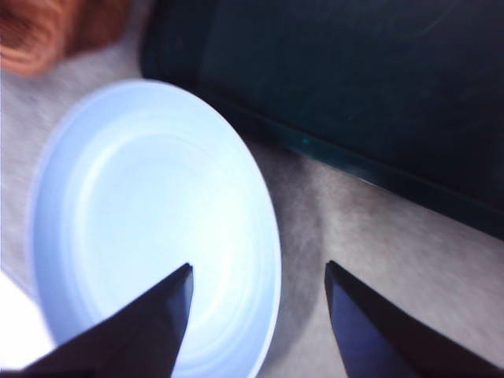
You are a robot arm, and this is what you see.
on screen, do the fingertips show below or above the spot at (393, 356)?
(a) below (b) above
(b)
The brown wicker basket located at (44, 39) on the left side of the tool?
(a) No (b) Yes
(b)
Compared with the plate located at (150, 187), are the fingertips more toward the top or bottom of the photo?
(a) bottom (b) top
(a)
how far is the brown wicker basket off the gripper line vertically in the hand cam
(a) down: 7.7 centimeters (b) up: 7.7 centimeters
(b)
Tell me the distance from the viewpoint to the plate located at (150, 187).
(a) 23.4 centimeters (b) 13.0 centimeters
(a)
